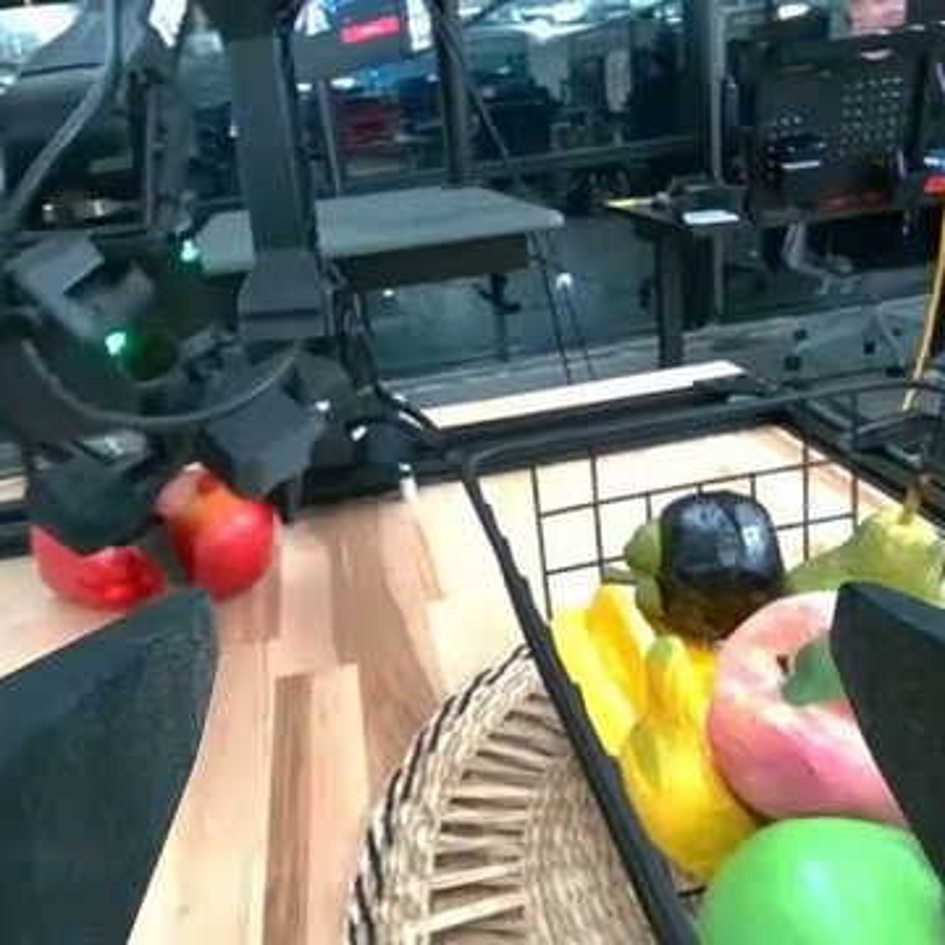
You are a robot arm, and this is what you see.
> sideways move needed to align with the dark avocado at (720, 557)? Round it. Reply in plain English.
The lateral shift required before the jaws line up with the dark avocado at (720, 557) is 4 inches right.
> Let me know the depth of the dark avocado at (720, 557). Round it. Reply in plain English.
The range from the camera to the dark avocado at (720, 557) is 13 inches.
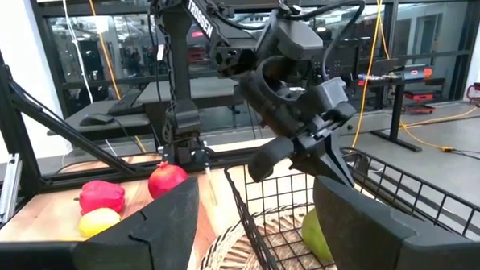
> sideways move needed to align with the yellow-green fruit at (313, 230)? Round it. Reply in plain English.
The lateral shift required before the jaws line up with the yellow-green fruit at (313, 230) is 4 inches right.
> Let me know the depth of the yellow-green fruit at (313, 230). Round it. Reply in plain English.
The range from the camera to the yellow-green fruit at (313, 230) is 15 inches.
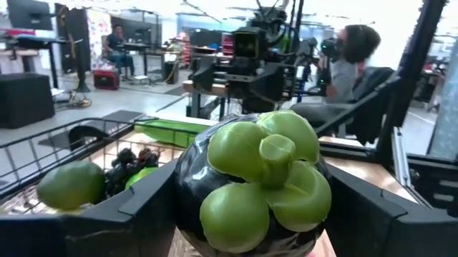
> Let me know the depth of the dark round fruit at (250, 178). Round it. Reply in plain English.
The range from the camera to the dark round fruit at (250, 178) is 3 inches.
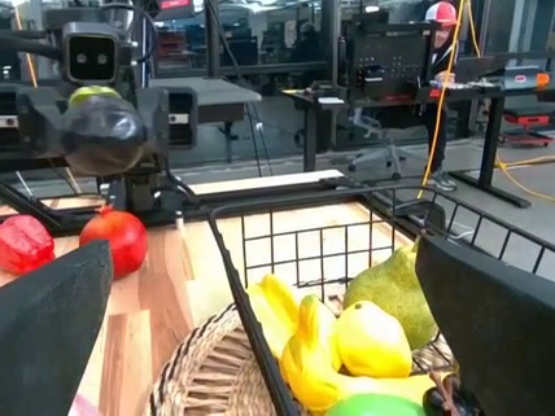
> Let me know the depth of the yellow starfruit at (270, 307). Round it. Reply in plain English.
The range from the camera to the yellow starfruit at (270, 307) is 13 inches.
